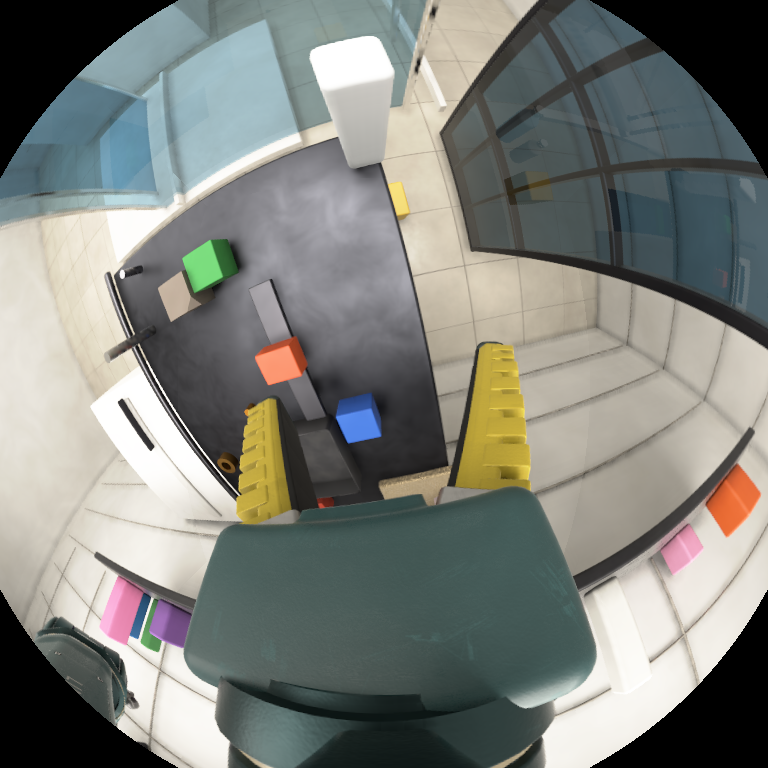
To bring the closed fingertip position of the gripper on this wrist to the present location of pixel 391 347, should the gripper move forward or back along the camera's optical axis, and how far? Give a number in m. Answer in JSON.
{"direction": "forward", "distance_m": 0.269}

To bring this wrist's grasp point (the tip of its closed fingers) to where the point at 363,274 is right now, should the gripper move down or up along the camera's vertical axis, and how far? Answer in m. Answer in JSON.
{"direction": "up", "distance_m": 0.160}

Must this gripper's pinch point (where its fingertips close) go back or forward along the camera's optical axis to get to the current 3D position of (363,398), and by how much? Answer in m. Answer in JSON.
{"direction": "forward", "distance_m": 0.296}

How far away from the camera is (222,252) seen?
293mm

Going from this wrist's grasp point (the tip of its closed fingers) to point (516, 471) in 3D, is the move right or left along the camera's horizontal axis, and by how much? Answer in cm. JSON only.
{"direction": "right", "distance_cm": 3.8}

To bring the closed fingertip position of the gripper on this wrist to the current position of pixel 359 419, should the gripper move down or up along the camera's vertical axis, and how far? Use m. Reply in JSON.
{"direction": "down", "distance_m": 0.052}

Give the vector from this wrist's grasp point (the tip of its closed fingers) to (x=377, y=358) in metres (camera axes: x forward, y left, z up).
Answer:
(0.277, 0.008, 0.045)

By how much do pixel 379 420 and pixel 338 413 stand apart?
0.077m

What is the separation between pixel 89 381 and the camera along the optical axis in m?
1.355

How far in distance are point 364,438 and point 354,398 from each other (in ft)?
0.229

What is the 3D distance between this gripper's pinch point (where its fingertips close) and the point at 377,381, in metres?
0.298

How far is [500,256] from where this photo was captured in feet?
3.680

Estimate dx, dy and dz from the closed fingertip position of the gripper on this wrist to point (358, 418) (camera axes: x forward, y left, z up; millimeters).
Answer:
(273, 38, -51)

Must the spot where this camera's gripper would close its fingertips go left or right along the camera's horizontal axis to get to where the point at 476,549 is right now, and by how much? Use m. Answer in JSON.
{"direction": "right", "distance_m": 0.018}

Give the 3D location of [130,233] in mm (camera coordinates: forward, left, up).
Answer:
(839, 1503, 893)

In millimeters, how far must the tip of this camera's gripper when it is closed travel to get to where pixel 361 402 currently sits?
290

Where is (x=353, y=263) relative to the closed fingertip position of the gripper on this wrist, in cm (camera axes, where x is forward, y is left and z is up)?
(20.3, 4.0, 17.5)

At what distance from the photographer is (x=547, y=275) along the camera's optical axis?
3.800 feet

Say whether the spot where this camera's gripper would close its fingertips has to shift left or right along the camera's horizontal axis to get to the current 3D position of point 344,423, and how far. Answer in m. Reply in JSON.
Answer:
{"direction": "left", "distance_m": 0.061}

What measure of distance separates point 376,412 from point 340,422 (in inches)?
2.55
